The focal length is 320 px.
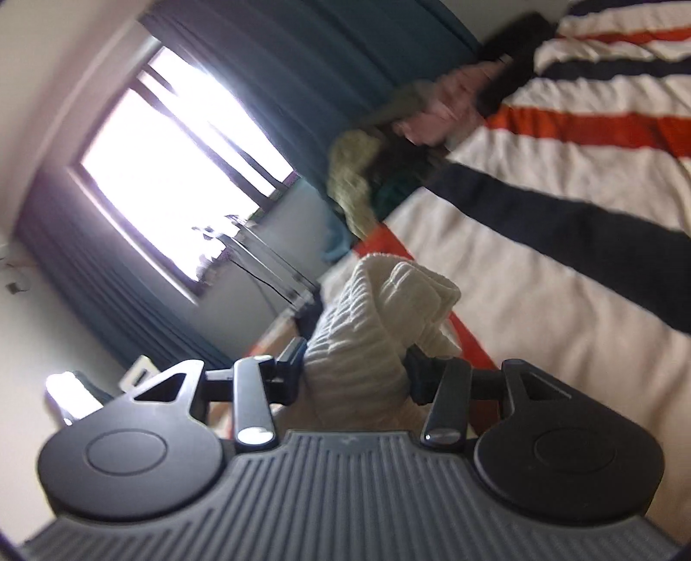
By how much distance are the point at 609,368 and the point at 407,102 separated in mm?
1451

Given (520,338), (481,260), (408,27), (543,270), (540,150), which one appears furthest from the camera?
(408,27)

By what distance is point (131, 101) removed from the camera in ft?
5.220

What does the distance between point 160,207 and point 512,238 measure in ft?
6.911

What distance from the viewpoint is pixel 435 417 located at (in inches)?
2.55

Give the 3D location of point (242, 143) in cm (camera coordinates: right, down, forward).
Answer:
(-66.6, -77.2, 175.8)

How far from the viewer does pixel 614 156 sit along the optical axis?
0.270 metres

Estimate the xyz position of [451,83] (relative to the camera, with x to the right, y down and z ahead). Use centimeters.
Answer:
(43.0, -82.3, 119.7)

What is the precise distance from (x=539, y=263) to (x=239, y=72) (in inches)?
69.81

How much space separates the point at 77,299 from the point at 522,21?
320.2 centimetres

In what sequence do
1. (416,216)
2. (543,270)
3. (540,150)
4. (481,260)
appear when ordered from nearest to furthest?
(543,270)
(481,260)
(540,150)
(416,216)

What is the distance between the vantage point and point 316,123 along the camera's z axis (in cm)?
156.3

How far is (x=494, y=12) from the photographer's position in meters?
1.182

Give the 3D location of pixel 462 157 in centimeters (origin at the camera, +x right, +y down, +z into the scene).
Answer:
(22.0, -22.9, 59.6)

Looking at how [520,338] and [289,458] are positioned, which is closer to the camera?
[289,458]

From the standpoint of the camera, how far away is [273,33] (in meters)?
1.397

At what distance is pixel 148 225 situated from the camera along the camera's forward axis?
183.7 cm

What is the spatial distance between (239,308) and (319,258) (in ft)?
1.946

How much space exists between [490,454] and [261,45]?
194.9 centimetres

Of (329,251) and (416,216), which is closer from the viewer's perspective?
(416,216)

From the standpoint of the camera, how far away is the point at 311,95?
1.529 metres

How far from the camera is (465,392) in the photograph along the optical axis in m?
0.074

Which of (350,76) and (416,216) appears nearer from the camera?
(416,216)
